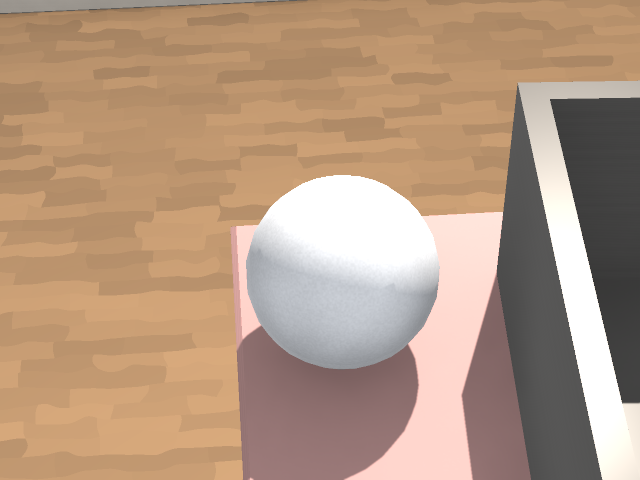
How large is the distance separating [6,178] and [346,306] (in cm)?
139.2

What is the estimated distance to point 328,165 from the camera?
1747 mm

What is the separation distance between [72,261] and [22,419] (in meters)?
0.234

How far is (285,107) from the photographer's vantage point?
183.3cm

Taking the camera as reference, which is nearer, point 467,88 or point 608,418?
point 608,418

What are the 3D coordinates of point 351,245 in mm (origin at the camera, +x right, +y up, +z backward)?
(9, -2, -395)

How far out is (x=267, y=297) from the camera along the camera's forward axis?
0.405 meters

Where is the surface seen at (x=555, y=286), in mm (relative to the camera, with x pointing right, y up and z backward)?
(59, -12, -358)

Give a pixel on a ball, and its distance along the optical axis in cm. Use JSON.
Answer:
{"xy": [342, 272], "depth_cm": 39.3}

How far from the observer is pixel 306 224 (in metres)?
0.399

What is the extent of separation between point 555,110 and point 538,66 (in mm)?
1518

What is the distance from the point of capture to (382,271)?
0.396 metres

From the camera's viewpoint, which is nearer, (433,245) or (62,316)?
(433,245)

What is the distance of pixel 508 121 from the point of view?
1.811m

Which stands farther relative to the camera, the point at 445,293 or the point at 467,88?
the point at 467,88

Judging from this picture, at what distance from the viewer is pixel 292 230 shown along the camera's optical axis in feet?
1.314

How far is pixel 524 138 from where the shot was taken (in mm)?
402

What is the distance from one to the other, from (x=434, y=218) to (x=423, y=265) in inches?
3.13
